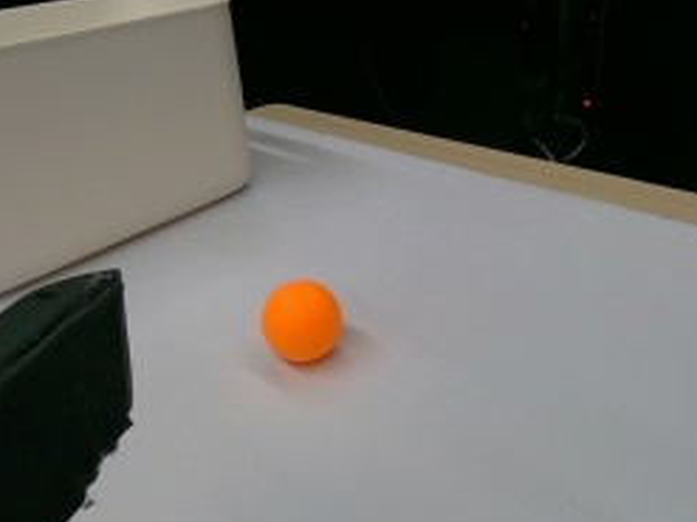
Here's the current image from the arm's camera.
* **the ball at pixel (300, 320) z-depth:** 11.4 inches.
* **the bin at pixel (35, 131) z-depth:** 14.5 inches.
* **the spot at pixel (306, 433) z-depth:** 10.4 inches.
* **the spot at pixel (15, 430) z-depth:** 2.5 inches.
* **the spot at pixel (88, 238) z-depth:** 16.3 inches.
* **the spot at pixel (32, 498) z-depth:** 2.6 inches.
